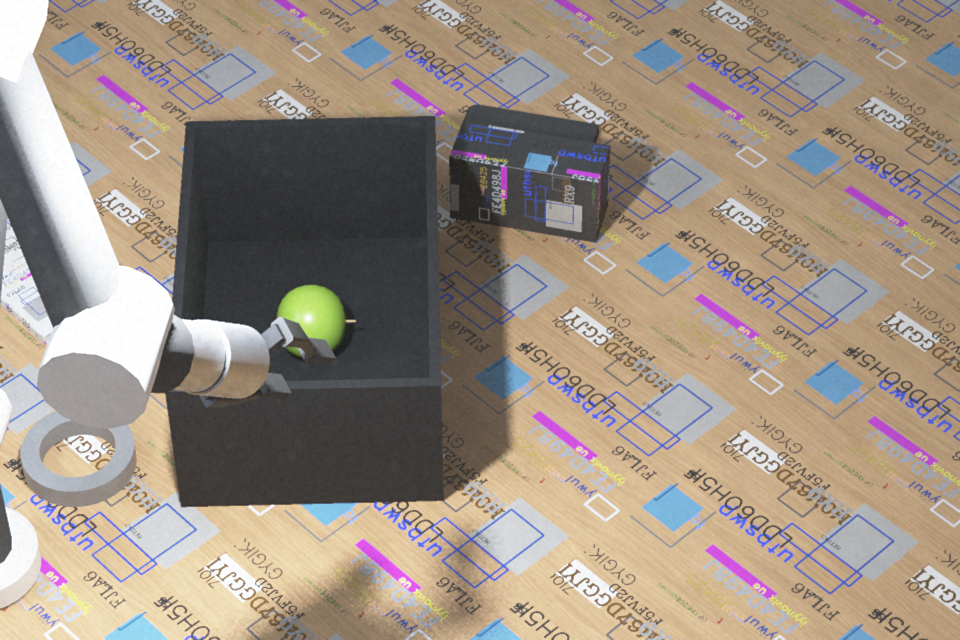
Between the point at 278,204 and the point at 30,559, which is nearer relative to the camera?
the point at 30,559

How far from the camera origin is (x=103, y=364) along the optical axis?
194.3 centimetres

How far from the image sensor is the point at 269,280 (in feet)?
9.156

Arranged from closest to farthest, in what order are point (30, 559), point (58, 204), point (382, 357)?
point (58, 204) < point (30, 559) < point (382, 357)

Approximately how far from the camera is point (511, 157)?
2791mm

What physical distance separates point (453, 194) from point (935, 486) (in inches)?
24.28

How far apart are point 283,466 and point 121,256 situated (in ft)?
1.328

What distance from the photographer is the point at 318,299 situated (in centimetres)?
266.6

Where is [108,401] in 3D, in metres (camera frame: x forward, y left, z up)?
(1.973, 0.281, -0.062)

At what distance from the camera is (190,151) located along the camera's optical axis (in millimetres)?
2686

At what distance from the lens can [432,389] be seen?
96.95 inches

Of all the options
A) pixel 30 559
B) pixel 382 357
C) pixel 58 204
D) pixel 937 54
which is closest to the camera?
pixel 58 204

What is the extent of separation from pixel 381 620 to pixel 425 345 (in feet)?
1.171

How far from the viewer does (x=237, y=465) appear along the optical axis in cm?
253.5

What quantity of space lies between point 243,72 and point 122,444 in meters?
0.597

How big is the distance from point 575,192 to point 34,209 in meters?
0.921

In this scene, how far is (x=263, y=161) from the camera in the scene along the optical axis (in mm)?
2747

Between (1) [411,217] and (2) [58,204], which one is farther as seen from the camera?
(1) [411,217]

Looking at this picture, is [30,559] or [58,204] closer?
[58,204]

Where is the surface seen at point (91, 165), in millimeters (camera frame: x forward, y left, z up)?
(2921, 435, 173)

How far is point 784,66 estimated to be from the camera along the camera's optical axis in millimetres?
3030

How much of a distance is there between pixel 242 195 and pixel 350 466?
1.273 ft

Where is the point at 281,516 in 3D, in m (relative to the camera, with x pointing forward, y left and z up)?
(2.570, 0.196, -0.194)
